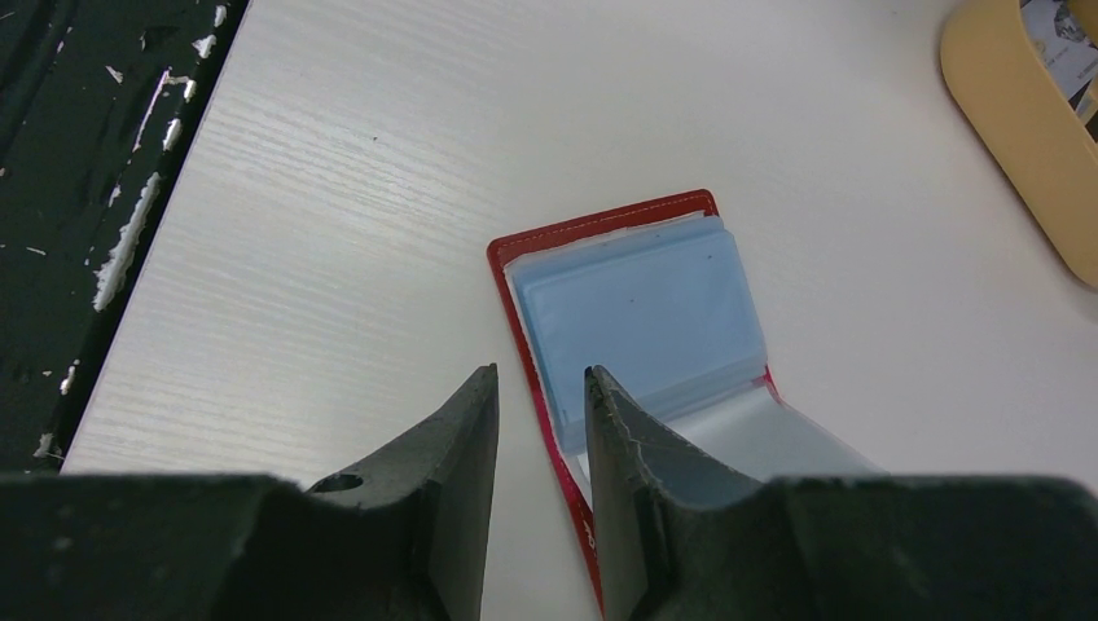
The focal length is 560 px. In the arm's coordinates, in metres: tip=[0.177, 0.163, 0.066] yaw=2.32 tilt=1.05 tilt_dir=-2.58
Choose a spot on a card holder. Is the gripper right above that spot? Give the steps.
Card holder: at (619, 281)
Spot straight below the gripper: (489, 378)
Gap right in the picture ≈ 0.047 m
Gap up in the picture ≈ 0.038 m
Picture right, in the arm's axes = (cos(yaw), sin(yaw)) = (cos(2.32), sin(2.32)) = (-0.681, 0.732)
Picture up, in the arm's axes = (-sin(yaw), cos(yaw)) = (-0.732, -0.681)
Move = gap right * picture right + gap up * picture up = 0.047 * (-0.681, 0.732) + 0.038 * (-0.732, -0.681) = (-0.060, 0.009) m
Goal = tip + move = (0.177, 0.163) + (-0.060, 0.009) = (0.117, 0.172) m
Length of the move = sqrt((-0.060)^2 + 0.009^2) = 0.061 m
Lined up (within 0.02 m)? 0.061 >= 0.02, so no
